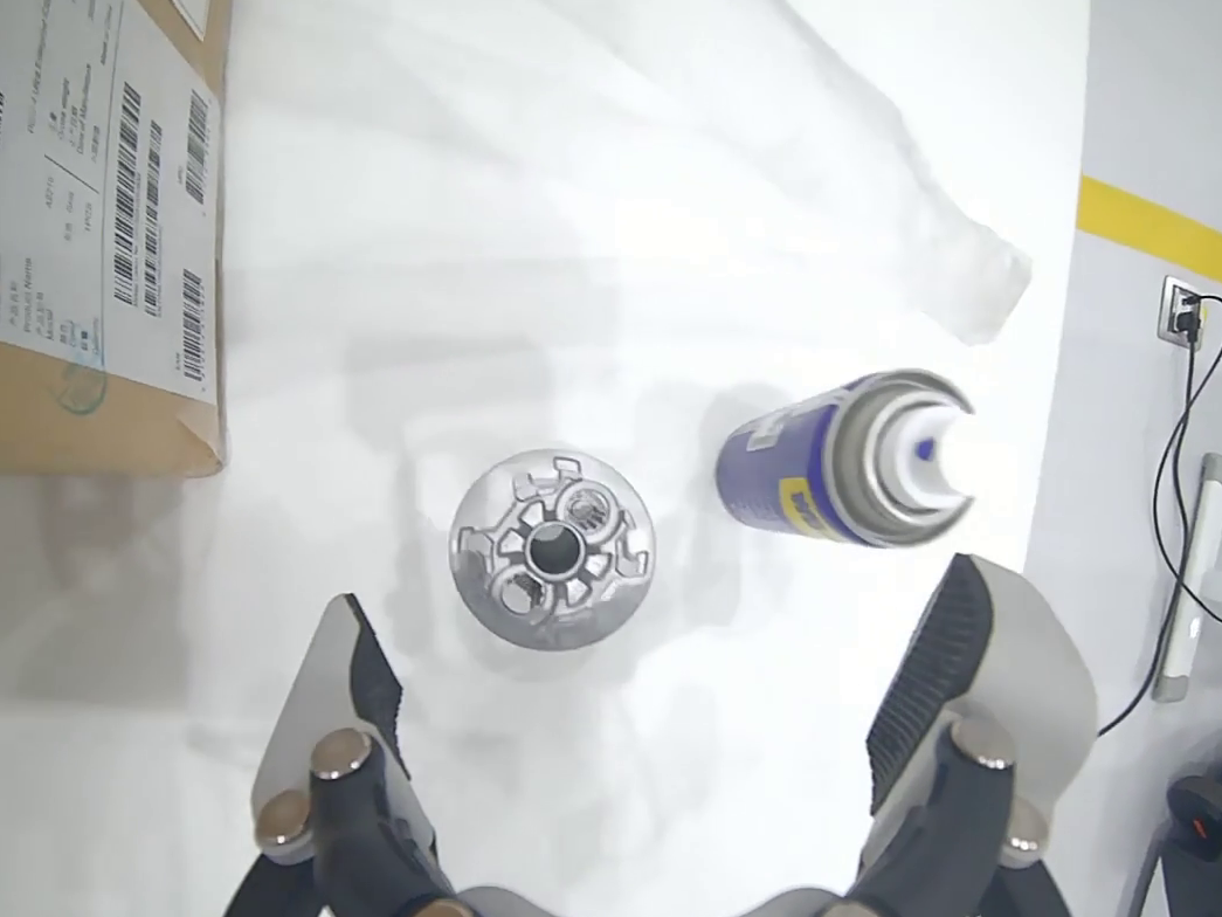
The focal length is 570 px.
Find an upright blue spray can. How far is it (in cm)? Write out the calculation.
Location: (848, 461)
Edges: (842, 386), (844, 542)
Size in the image = √((844 − 842)² + (542 − 386)²) = 156 px
True size ≈ 3.9 cm
Distance = focal length × true size / size in the image = 570 × 3.9 / 156 = 14.2 cm
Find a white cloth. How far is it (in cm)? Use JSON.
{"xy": [643, 211], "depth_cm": 20.5}
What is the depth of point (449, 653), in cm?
21.4
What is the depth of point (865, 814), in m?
0.25
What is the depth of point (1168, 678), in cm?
101.3
